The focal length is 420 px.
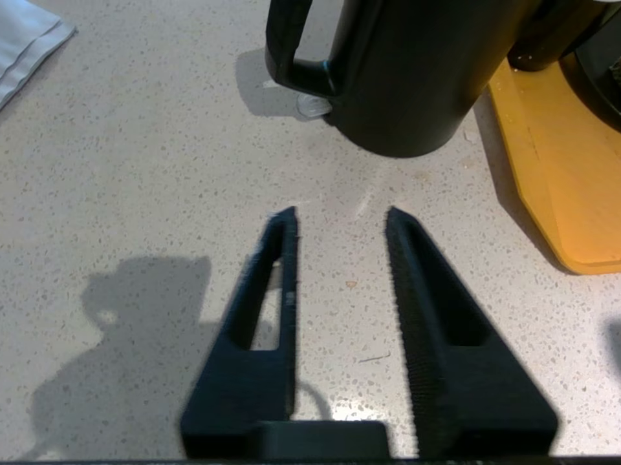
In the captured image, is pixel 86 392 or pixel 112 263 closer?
pixel 86 392

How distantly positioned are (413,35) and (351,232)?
0.16m

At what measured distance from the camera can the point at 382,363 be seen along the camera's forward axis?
32.3 centimetres

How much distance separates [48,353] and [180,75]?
10.39 inches

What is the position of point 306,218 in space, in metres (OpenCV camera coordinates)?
(-0.003, -0.012, 0.356)

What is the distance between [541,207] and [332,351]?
21.4 cm

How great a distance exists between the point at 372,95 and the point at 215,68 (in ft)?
0.55

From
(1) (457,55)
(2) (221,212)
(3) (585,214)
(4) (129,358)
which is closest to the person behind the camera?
(1) (457,55)

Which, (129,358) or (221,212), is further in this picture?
(221,212)

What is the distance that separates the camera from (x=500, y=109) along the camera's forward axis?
38.0cm

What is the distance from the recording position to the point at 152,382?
0.30 m

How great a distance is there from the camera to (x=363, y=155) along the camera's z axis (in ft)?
1.26

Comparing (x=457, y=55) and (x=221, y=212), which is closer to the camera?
(x=457, y=55)

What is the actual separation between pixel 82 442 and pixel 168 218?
174mm

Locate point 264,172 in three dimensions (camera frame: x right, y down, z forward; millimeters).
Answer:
(-41, -53, 367)

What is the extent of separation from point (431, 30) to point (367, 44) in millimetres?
47

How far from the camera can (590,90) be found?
0.43 metres

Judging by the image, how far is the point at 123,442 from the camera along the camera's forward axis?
0.29 metres

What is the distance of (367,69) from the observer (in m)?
0.30

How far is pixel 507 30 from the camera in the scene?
0.27m

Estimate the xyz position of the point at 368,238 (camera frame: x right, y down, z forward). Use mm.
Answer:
(49, 5, 356)

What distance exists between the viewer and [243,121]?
0.38 metres

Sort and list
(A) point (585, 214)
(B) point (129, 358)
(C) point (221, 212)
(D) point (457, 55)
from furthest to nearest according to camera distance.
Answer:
1. (A) point (585, 214)
2. (C) point (221, 212)
3. (B) point (129, 358)
4. (D) point (457, 55)
